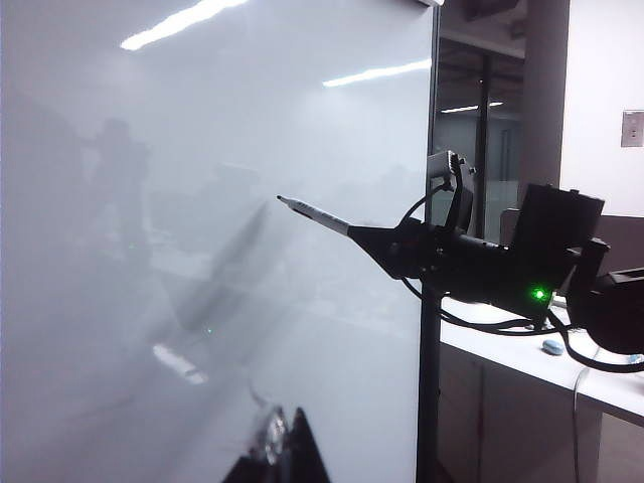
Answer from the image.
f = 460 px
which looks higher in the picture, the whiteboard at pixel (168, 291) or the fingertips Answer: The whiteboard at pixel (168, 291).
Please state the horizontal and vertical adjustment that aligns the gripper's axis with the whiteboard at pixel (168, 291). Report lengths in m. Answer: 0.165 m to the left, 0.199 m down.
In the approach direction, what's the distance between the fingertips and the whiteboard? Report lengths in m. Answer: 0.331 m.
